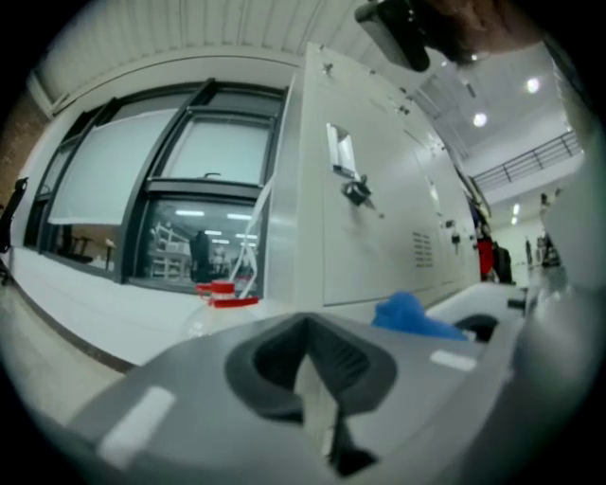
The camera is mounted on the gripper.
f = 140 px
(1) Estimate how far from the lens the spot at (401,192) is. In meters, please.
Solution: about 0.223 meters
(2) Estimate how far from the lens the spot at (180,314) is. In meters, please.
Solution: about 0.536 meters
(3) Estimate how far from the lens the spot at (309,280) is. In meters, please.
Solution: about 0.138 meters
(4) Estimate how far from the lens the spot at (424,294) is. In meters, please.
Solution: about 0.199 meters
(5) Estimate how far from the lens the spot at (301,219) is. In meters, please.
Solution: about 0.147 meters
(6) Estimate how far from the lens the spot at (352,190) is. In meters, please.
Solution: about 0.140 meters
